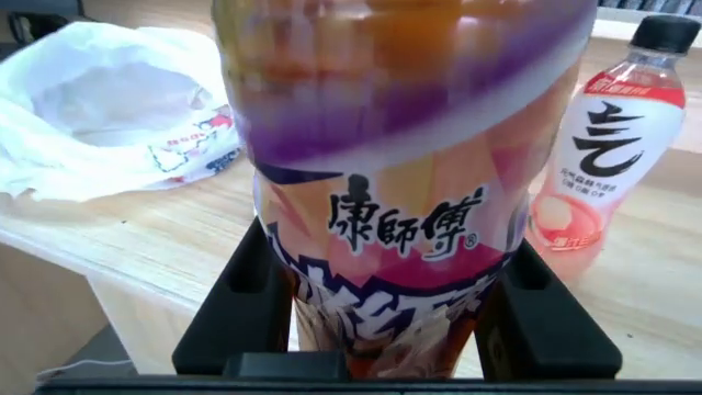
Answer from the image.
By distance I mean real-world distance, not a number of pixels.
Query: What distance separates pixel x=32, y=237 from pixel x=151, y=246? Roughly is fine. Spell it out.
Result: twelve centimetres
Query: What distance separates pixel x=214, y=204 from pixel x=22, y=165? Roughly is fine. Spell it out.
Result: twenty-one centimetres
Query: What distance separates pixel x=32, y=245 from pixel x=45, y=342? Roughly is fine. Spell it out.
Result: one hundred twelve centimetres
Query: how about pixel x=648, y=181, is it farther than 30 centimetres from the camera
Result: yes
